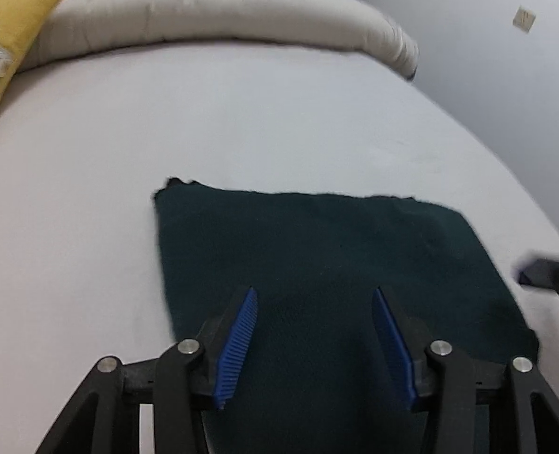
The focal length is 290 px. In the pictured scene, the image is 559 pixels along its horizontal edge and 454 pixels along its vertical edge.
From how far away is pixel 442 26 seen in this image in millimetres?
877

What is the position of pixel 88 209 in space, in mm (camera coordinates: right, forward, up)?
(-163, 209, 13)

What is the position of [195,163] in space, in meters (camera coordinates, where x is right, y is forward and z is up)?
(-0.079, 0.260, 0.058)

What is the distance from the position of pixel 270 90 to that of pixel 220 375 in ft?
1.20

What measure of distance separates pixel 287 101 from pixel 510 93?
0.97 m

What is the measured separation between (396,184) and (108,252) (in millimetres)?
274

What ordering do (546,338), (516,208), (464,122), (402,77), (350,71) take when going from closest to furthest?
(546,338), (516,208), (350,71), (402,77), (464,122)

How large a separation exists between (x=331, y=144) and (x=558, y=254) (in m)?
0.35

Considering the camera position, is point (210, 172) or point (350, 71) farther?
point (350, 71)

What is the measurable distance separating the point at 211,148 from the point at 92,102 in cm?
20.0

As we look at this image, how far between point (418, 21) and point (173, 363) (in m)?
1.47

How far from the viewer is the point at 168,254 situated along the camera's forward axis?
0.629ft

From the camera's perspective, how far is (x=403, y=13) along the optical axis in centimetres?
101.6

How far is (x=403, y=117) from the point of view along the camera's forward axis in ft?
1.27

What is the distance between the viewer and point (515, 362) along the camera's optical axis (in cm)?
6.1

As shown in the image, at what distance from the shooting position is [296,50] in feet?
1.61

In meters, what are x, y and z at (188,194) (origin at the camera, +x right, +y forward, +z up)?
(-0.074, 0.226, 0.026)

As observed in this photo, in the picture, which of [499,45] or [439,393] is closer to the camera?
[439,393]

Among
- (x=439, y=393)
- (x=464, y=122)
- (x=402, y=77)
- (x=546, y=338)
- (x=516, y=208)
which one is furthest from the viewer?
(x=464, y=122)

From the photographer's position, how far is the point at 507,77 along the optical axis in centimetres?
72.5

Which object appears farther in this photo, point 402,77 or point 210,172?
point 402,77

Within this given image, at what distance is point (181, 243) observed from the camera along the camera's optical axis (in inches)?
7.80

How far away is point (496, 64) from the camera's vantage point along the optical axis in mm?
743
